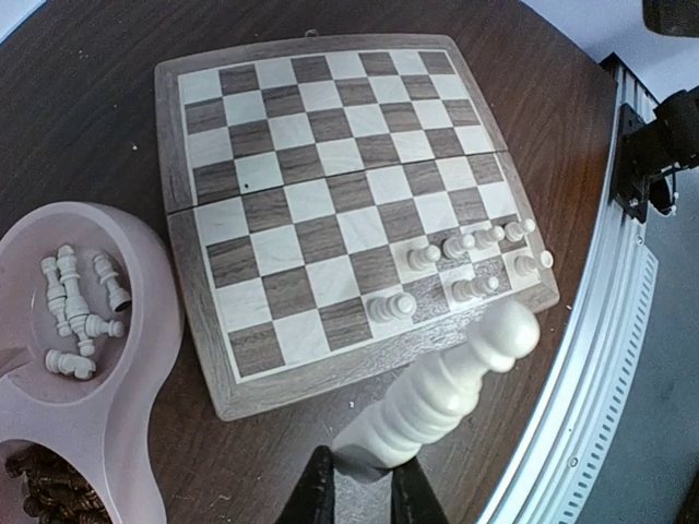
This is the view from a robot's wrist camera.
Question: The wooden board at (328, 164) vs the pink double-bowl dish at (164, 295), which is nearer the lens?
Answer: Pretty sure it's the pink double-bowl dish.

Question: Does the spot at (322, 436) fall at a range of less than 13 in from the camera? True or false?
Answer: True

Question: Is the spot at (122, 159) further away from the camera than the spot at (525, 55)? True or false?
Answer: False

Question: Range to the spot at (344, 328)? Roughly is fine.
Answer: Around 10 in.

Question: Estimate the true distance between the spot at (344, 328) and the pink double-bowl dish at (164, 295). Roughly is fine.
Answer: Just about 5 in.

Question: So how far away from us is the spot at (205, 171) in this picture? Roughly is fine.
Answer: The depth is 9 in.

